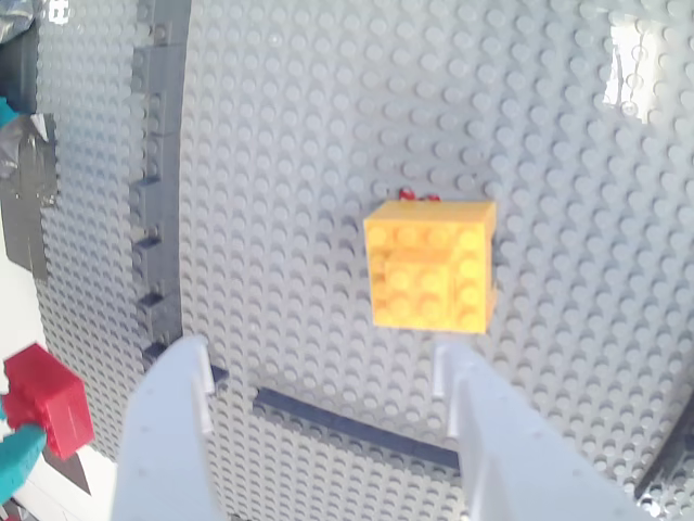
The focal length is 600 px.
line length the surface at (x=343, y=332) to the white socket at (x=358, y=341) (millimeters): no white socket in this image
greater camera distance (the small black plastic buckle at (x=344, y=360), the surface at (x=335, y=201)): not in the image
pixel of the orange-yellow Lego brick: (x=431, y=267)
